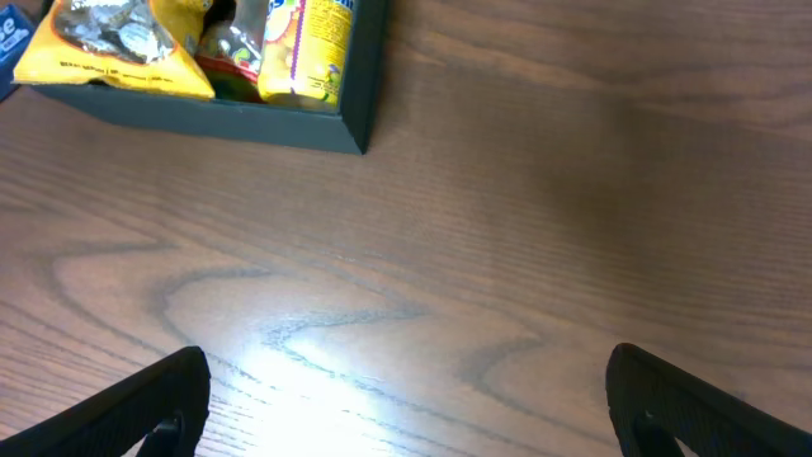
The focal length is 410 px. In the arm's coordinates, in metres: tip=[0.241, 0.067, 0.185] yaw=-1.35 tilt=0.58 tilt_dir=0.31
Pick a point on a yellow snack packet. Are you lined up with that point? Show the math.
Yellow snack packet: at (117, 42)
Where the gripper would land: (419, 319)
Gap right in the picture: about -0.177 m
Gap up in the picture: about 0.163 m
Picture right, in the arm's axes = (cos(yaw), sin(yaw)) = (cos(-1.35), sin(-1.35)) = (0.219, -0.976)
Picture up, in the arm's axes = (-sin(yaw), cos(yaw)) = (0.976, 0.219)
Move = gap right * picture right + gap up * picture up = -0.177 * (0.219, -0.976) + 0.163 * (0.976, 0.219) = (0.120, 0.208) m
Target = tip + move = (0.241, 0.067) + (0.120, 0.208) = (0.361, 0.275) m
Distance to move = sqrt(0.120^2 + 0.208^2) = 0.240 m
Lined up (within 0.02 m)? 0.240 >= 0.02, so no
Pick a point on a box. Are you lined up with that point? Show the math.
Box: at (334, 131)
Where the gripper would land: (419, 319)
Gap right in the picture: about -0.052 m
Gap up in the picture: about 0.116 m
Picture right, in the arm's axes = (cos(yaw), sin(yaw)) = (cos(-1.35), sin(-1.35)) = (0.219, -0.976)
Picture up, in the arm's axes = (-sin(yaw), cos(yaw)) = (0.976, 0.219)
Move = gap right * picture right + gap up * picture up = -0.052 * (0.219, -0.976) + 0.116 * (0.976, 0.219) = (0.102, 0.076) m
Target = tip + move = (0.241, 0.067) + (0.102, 0.076) = (0.343, 0.143) m
Distance to move = sqrt(0.102^2 + 0.076^2) = 0.127 m
Lined up (within 0.02 m)? 0.127 >= 0.02, so no
